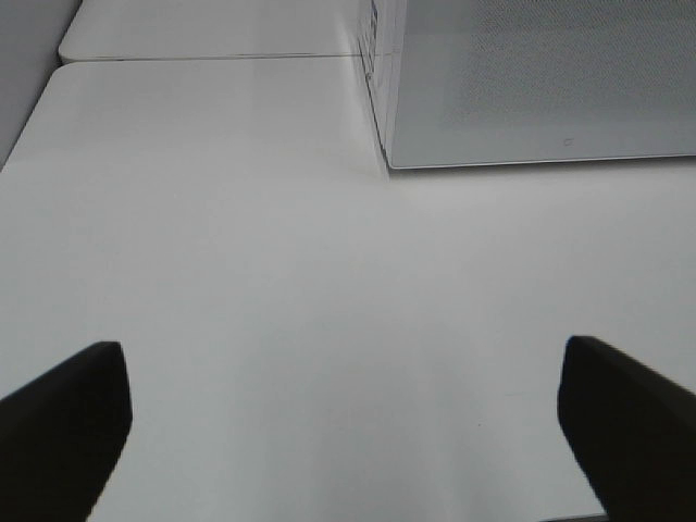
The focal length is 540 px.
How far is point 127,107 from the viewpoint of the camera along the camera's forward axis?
2.016ft

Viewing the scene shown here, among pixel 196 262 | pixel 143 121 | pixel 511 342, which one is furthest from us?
pixel 143 121

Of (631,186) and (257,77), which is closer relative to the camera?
(631,186)

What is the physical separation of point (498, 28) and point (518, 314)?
0.724 feet

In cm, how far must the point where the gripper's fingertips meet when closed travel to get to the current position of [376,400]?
26.5

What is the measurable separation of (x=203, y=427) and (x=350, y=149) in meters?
0.307

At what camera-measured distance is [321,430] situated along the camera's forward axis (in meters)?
0.360

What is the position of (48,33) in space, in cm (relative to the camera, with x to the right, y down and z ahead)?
(-37.0, -25.4, 67.3)

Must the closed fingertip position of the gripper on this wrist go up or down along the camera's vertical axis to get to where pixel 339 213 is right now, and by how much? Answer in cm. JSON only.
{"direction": "up", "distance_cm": 5.3}

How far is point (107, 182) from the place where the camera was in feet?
1.743

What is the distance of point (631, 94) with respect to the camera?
0.465m

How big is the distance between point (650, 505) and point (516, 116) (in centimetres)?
42.5

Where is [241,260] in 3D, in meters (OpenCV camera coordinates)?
(-0.089, 0.020, 0.460)

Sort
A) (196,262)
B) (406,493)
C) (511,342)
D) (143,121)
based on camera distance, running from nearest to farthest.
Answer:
1. (406,493)
2. (511,342)
3. (196,262)
4. (143,121)

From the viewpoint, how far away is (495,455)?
0.346 meters

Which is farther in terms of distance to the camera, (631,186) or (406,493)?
(631,186)

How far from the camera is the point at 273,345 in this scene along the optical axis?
40.4cm

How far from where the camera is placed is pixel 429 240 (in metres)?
0.468

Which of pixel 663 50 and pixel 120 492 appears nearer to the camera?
pixel 120 492

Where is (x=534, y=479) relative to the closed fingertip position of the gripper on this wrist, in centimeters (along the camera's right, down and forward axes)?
(11.7, 11.8, 21.5)

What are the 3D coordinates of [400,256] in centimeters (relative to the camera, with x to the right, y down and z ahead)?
(4.7, 1.6, 45.7)

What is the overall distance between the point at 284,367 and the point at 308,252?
0.109 meters

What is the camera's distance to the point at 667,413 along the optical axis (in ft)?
0.284

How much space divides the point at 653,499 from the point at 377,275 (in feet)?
1.162

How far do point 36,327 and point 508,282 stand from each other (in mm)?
373

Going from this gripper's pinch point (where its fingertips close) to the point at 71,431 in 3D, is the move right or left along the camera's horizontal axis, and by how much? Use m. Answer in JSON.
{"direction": "left", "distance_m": 0.049}

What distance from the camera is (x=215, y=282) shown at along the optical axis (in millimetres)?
445
